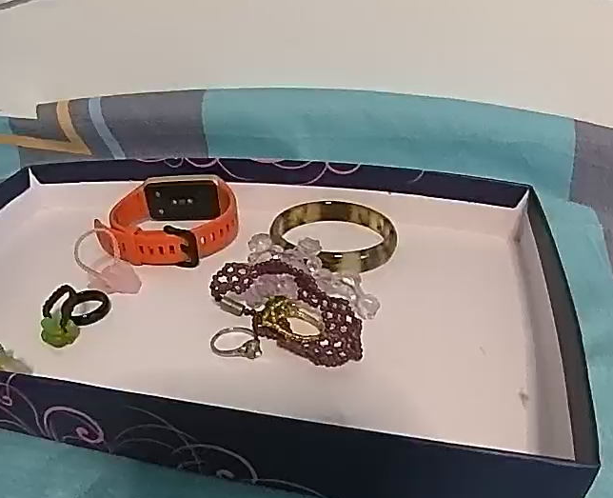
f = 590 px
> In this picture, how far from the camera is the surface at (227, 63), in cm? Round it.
41 centimeters
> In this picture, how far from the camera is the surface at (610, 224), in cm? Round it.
31 centimeters
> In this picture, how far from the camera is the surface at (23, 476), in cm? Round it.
16 centimeters
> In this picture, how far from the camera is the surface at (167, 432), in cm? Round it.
16 centimeters
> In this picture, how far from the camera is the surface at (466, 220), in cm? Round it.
30 centimeters
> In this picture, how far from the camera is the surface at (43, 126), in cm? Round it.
43 centimeters
